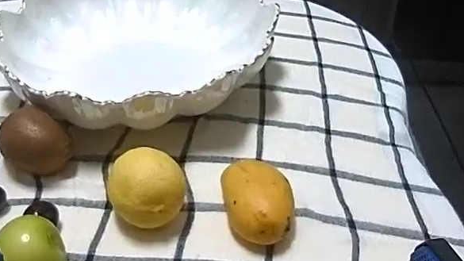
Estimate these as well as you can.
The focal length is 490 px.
1. If a divider were set up midway between the lemon and the green apple, which compartment would the lemon end up in, from the camera's view: right or left?
right
2. In the camera's image, would moving the lemon straight to the right head it toward the green apple?
no
3. If the image were cropped to keep only x < width / 2, would the kiwi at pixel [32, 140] be cut out?
no
